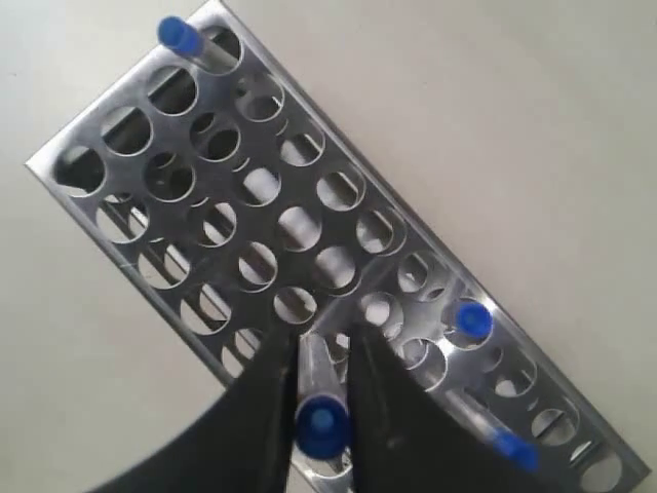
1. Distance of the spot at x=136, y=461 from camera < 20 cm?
no
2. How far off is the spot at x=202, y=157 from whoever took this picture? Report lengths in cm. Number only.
21.4
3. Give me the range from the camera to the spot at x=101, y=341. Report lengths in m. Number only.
0.295
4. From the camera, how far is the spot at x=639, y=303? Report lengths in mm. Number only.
298
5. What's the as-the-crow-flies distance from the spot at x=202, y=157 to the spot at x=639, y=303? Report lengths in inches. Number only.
10.2
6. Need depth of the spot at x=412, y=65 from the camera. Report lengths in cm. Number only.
30.4
